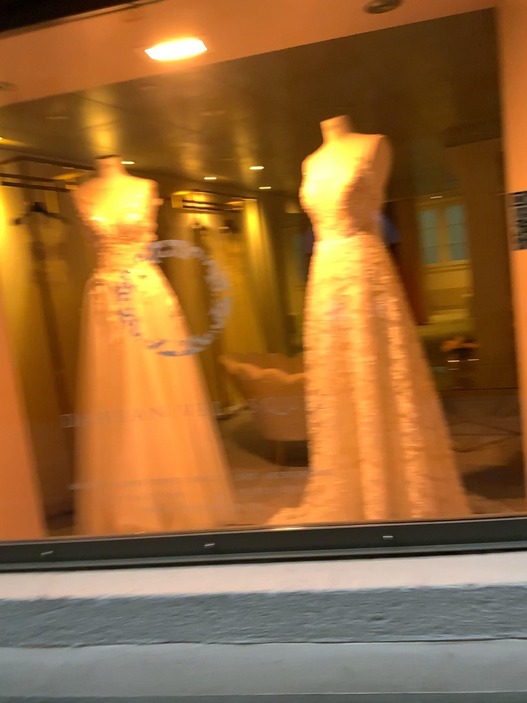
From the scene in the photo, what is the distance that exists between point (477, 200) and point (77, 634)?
3.92 metres

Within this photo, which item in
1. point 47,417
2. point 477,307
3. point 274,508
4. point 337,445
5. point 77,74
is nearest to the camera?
point 77,74

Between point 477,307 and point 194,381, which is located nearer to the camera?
point 194,381

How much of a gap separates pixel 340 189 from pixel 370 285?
1.28 feet

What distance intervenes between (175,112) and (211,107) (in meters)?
0.20

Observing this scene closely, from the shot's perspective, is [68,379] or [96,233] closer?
[96,233]

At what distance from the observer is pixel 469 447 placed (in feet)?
11.5

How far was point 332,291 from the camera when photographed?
237cm

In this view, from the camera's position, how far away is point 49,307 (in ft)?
11.6

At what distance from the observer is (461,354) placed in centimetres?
456

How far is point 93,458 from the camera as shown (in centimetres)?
257

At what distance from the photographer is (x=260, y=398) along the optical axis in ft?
11.6

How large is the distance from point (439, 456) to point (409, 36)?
1780 mm

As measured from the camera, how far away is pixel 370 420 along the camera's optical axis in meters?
2.33

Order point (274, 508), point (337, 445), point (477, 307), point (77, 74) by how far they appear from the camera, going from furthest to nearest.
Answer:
point (477, 307) > point (274, 508) > point (337, 445) > point (77, 74)

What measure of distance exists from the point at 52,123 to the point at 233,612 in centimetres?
275

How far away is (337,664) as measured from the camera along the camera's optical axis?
158cm

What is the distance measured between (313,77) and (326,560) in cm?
240

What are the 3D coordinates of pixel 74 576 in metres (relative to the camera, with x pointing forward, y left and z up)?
(1.73, 0.56, -0.69)

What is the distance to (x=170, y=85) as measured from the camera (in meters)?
2.77

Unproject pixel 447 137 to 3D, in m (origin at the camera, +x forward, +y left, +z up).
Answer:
(4.38, -1.38, 1.54)

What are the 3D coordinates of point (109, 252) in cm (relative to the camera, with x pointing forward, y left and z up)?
(251, 65, 39)
